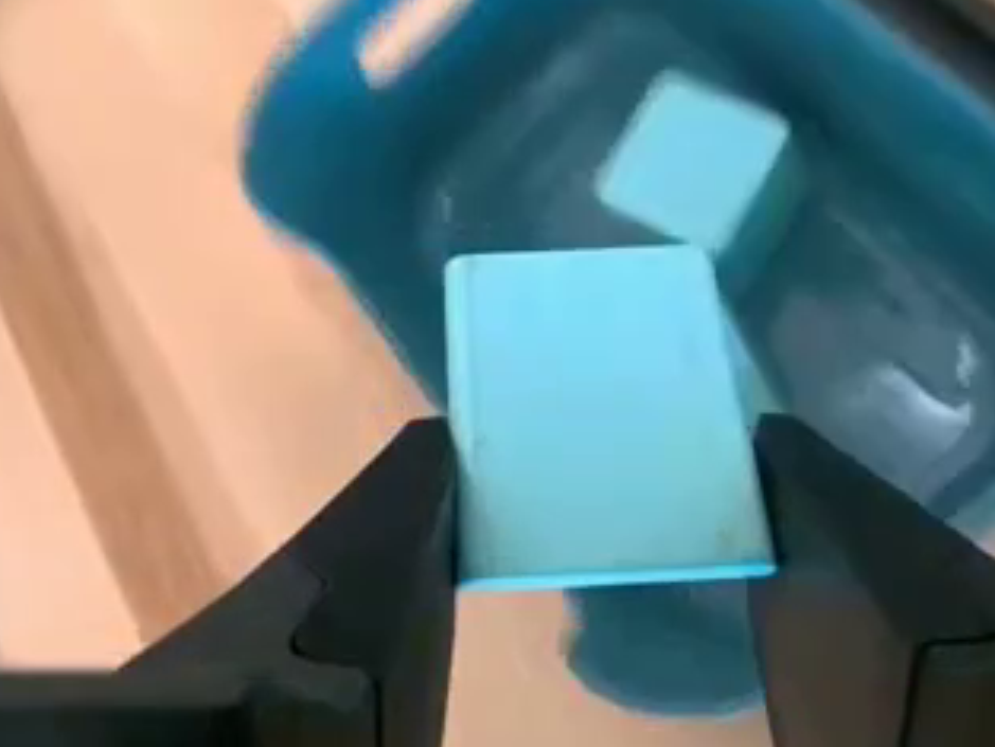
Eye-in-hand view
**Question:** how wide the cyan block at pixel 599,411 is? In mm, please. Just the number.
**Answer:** 28

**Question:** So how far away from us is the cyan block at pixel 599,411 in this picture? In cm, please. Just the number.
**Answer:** 10

